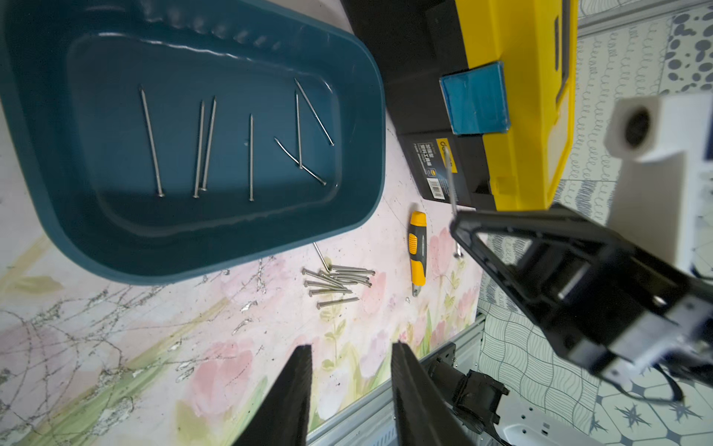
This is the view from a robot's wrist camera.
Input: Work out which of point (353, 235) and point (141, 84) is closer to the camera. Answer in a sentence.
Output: When point (353, 235) and point (141, 84) are compared by distance to the camera, the closer is point (141, 84).
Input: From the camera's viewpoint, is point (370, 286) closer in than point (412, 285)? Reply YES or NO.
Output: YES.
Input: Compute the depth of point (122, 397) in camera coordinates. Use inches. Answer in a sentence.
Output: The estimated depth of point (122, 397) from the camera is 7.8 inches.
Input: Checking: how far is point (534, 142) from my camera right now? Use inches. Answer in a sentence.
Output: The distance between the lens and point (534, 142) is 10.0 inches.
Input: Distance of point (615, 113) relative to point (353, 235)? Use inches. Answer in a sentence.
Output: The direct distance between point (353, 235) and point (615, 113) works out to 10.4 inches.
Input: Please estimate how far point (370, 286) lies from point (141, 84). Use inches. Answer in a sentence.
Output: A straight line from point (370, 286) to point (141, 84) would be 12.8 inches long.
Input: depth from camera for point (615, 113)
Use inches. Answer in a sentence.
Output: Relative to the camera, point (615, 113) sits at a depth of 5.8 inches.
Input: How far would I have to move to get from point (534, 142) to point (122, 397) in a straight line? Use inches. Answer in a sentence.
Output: Point (122, 397) lies at a distance from point (534, 142) of about 16.8 inches.
